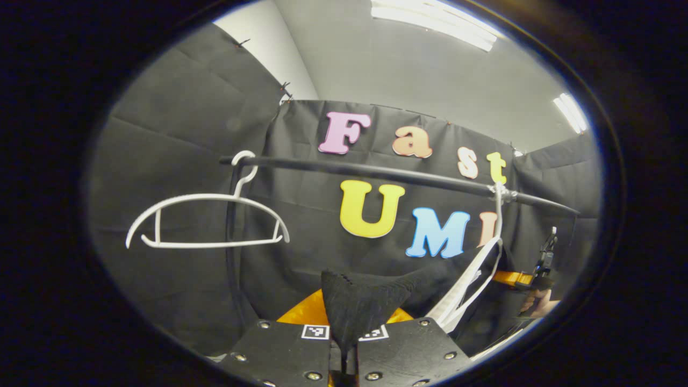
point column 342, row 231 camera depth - 30.6 inches
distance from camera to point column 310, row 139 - 39.6 inches
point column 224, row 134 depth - 27.2 inches
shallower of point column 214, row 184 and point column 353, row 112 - Point column 214, row 184
